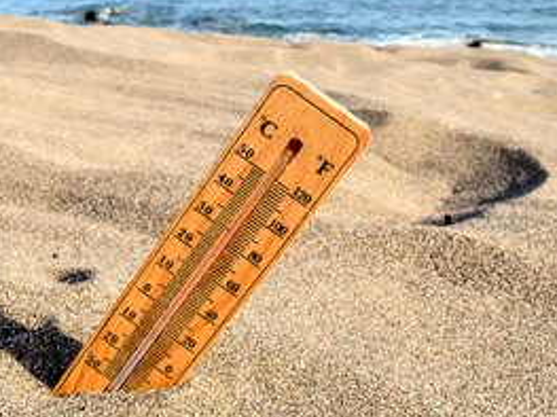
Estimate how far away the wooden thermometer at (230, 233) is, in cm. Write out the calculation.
Edges: (323, 93), (109, 393)
True span: about 13.5 cm
Apparent span = sqrt((323 - 109)^2 + (393 - 93)^2) = 369 px
Focal length: about 1250 px
Distance = focal length * true span / apparent span = 1250 * 13.5 / 369 = 45.7 cm
